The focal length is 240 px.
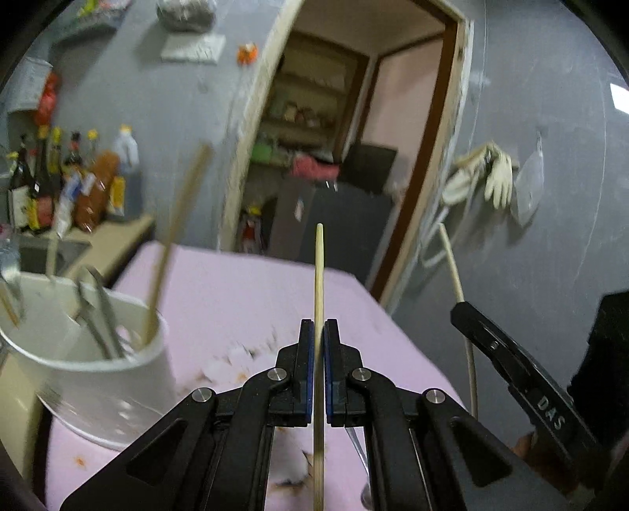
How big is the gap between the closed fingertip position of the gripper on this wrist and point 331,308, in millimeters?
290

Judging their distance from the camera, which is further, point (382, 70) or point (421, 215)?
point (382, 70)

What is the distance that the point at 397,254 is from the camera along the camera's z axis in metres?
1.01

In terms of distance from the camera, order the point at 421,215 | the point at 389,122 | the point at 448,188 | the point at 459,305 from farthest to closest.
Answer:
the point at 389,122, the point at 421,215, the point at 448,188, the point at 459,305

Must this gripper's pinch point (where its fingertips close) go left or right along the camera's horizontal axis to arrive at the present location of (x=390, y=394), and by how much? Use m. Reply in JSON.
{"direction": "right", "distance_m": 0.024}

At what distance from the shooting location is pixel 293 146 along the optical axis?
1.81 metres

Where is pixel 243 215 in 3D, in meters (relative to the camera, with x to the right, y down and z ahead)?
(-0.556, -0.386, 1.775)

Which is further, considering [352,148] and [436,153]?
[352,148]

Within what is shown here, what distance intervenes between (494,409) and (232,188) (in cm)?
116.3

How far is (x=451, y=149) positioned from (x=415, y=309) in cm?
72.0

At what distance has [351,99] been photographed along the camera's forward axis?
5.454ft

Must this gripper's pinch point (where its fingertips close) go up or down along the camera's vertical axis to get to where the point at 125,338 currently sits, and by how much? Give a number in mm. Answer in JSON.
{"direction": "down", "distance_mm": 23}

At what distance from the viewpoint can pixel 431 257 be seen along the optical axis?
0.94 m

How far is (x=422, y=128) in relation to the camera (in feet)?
3.47

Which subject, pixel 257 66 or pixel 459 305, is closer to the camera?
pixel 459 305

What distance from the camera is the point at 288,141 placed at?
1783 millimetres

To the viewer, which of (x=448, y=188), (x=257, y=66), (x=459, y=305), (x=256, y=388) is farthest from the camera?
(x=448, y=188)

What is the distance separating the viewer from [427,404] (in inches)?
2.38

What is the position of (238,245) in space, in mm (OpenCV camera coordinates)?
(-556, -146, 1680)

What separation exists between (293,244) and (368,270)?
499mm

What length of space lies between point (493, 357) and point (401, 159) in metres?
1.35

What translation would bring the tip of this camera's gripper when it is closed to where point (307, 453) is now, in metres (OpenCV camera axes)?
(-0.007, 0.140, 0.044)

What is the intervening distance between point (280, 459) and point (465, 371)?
87.6 centimetres

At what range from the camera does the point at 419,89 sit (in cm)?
105.6

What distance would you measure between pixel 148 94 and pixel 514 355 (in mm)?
832

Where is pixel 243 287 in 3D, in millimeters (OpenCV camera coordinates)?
(-122, 37, 392)

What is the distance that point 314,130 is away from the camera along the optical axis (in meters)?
1.81
